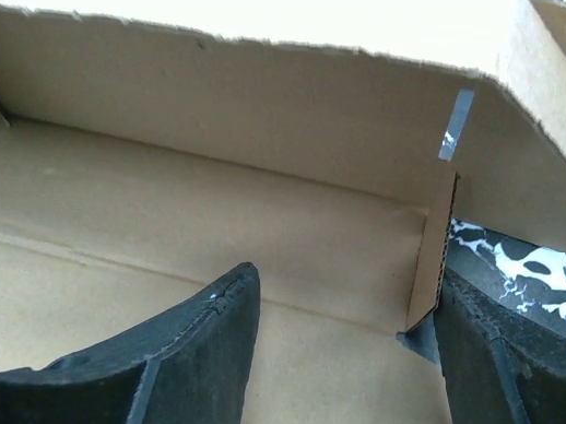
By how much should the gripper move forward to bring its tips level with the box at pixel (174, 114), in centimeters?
5.3 cm.

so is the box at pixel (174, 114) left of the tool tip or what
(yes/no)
Yes.

